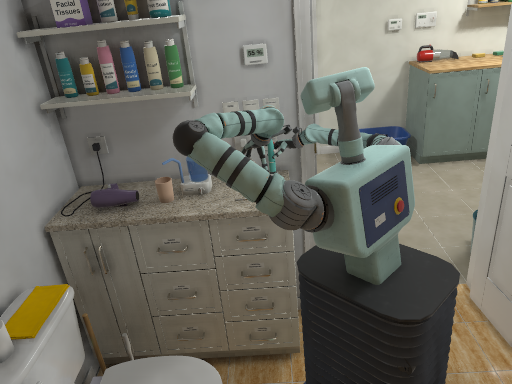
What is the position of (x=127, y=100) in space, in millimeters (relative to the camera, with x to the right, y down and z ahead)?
(-525, -374, 1678)

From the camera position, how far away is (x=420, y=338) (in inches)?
41.72

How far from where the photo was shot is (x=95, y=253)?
173.3 centimetres

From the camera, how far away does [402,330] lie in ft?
3.428

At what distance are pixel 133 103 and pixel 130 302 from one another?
2.929 ft

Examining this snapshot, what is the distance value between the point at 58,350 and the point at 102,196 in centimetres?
62.3

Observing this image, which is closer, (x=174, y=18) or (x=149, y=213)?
(x=174, y=18)

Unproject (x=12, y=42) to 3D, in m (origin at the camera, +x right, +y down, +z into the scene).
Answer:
(-0.937, -0.575, 1.579)

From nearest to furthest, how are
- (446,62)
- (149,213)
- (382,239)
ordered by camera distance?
1. (382,239)
2. (149,213)
3. (446,62)

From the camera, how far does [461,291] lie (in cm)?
233.9

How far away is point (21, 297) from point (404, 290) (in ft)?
4.187

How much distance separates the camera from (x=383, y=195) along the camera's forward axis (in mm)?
1090

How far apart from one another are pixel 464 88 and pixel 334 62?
3.959 feet

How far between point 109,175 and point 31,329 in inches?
34.33

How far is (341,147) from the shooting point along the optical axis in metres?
1.105

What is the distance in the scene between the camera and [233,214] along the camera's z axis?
5.358ft

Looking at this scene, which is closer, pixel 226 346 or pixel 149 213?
pixel 149 213

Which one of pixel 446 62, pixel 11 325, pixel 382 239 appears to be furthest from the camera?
pixel 446 62

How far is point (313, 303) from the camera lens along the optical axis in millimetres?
1237

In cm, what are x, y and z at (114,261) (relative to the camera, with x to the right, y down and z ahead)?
(-60.3, 29.6, 175.1)

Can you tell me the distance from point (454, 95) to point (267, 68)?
2562 mm

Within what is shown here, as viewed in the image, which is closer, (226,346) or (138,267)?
(138,267)

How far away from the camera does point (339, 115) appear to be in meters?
1.089
